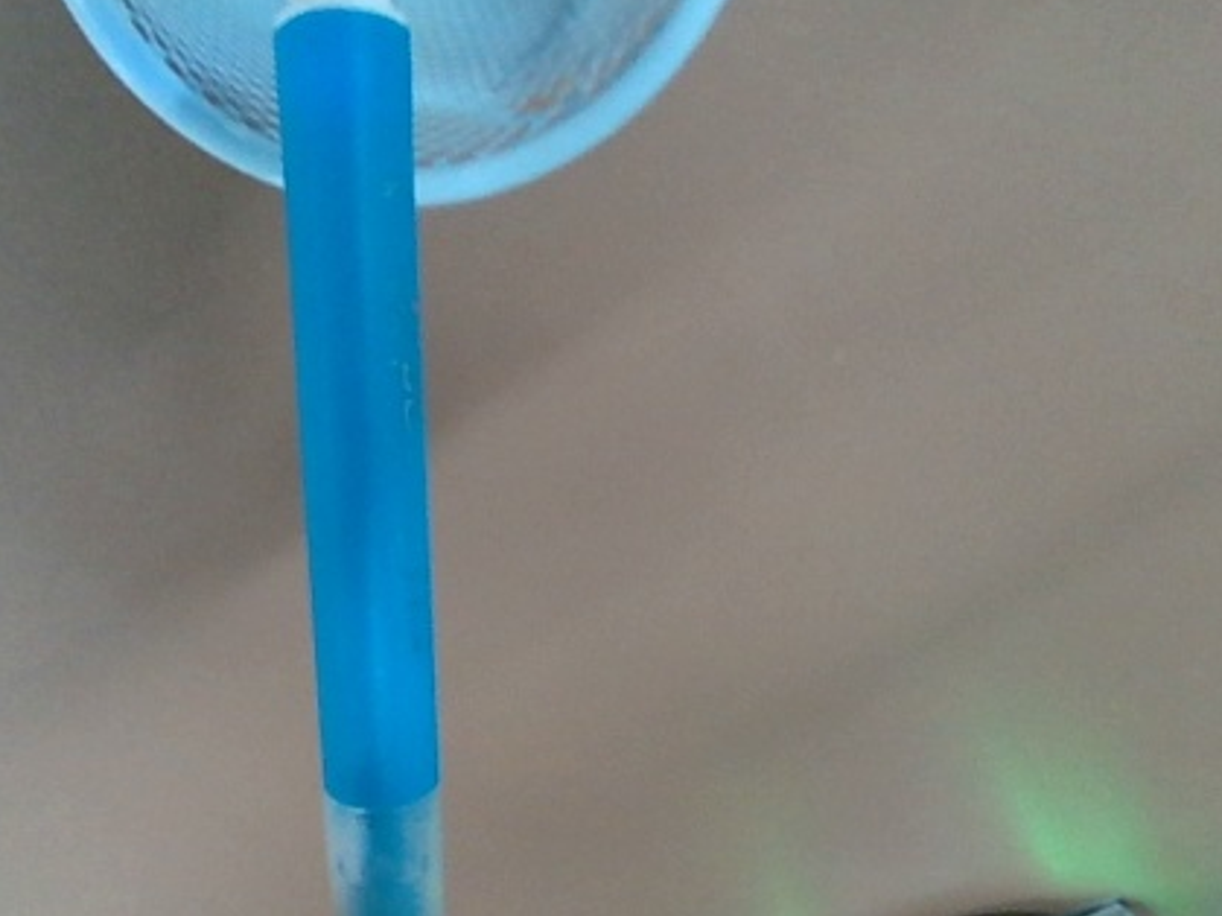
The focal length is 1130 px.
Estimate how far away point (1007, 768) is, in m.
0.462
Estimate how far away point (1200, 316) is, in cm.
30.8
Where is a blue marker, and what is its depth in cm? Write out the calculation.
Pixel: (354, 430)
Opposite edges: (305, 516), (431, 510)
Apparent size = sqrt((431 - 305)**2 + (516 - 510)**2) = 126 px
Physical size ~ 1.4 cm
Distance from the camera = focal length * physical size / apparent size = 1130 * 1.4 / 126 = 12.6 cm
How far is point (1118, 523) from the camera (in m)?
0.364
